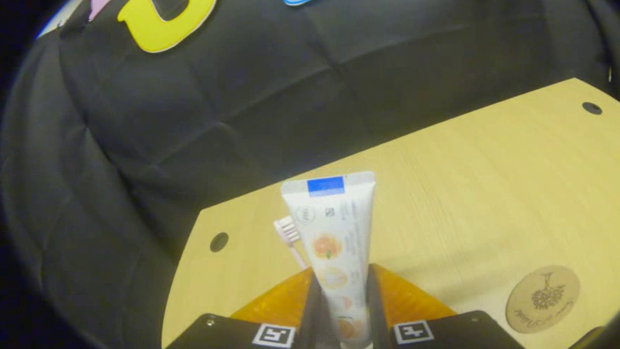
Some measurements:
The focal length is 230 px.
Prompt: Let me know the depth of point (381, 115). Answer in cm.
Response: ~46.3 centimetres

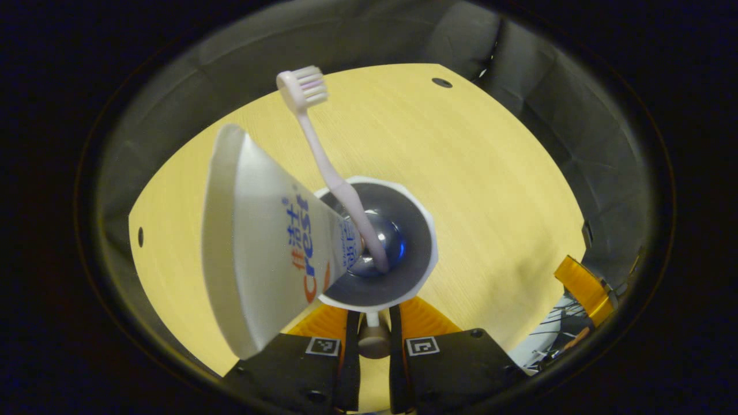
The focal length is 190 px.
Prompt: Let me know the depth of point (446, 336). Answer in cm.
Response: ~6.2 centimetres

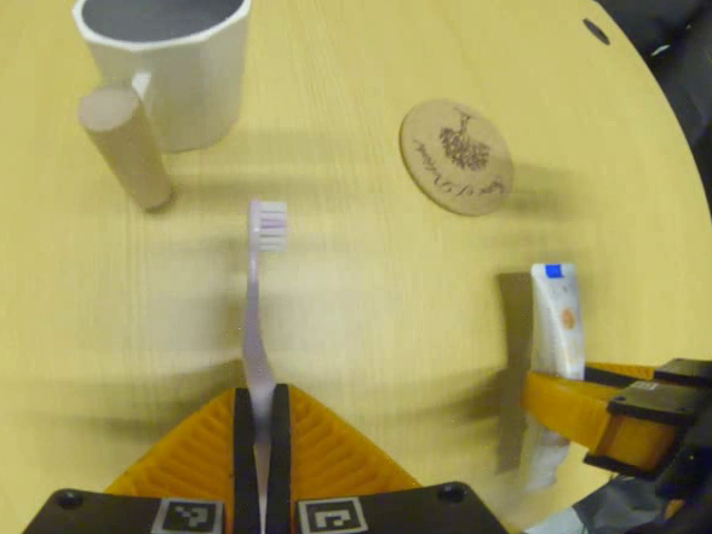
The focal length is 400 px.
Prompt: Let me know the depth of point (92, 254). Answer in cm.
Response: ~18.3 centimetres

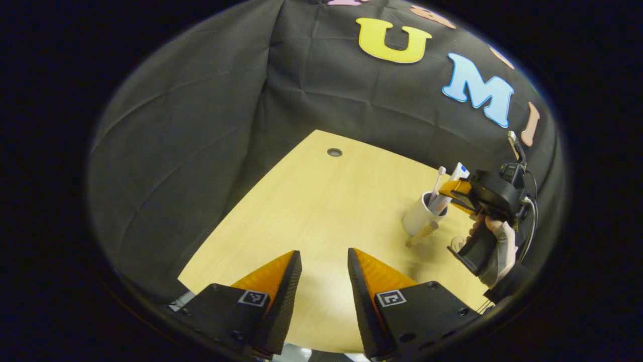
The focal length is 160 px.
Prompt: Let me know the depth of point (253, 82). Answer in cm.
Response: ~62.0 centimetres

